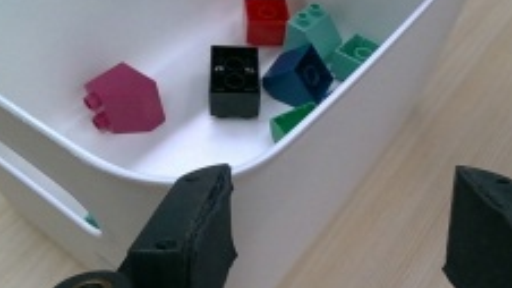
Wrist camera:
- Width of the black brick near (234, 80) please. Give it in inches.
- around 1.3 inches
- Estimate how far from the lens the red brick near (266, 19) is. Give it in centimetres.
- around 35.4 centimetres
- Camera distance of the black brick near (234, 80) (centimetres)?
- around 31.7 centimetres
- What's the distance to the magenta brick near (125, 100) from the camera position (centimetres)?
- around 28.9 centimetres
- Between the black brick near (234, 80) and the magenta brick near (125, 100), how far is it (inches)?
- around 2.7 inches
